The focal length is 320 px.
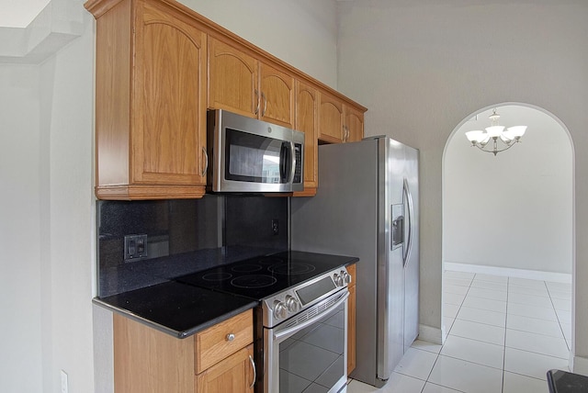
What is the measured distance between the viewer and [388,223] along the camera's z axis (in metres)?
2.33

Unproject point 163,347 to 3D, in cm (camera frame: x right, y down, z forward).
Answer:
(-53, 62, 132)

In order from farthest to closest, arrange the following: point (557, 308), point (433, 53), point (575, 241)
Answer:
point (557, 308) → point (433, 53) → point (575, 241)

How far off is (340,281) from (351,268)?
11.2 inches

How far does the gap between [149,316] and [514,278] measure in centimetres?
548

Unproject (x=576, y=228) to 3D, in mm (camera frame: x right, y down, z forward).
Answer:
(2159, 242, 2453)

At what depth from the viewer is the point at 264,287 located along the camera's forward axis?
171cm

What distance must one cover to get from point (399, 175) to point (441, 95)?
1.07 m

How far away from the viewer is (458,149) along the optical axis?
5.43 m

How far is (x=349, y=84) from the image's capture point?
3.51 meters

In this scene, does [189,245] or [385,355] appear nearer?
[189,245]

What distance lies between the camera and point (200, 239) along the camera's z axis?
6.63ft

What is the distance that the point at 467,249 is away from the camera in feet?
17.9

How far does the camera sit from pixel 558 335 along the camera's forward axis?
3094 millimetres

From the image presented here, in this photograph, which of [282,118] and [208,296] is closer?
[208,296]

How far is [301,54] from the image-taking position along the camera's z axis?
10.2 ft

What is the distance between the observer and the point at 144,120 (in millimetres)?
1373

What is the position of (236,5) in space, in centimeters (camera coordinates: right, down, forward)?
(-43, -145, 243)

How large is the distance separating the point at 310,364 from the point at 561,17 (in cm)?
322

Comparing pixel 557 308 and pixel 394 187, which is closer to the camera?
pixel 394 187

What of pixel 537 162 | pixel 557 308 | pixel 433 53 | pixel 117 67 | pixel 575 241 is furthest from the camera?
pixel 537 162

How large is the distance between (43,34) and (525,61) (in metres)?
3.39

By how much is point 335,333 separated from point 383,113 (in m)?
2.21
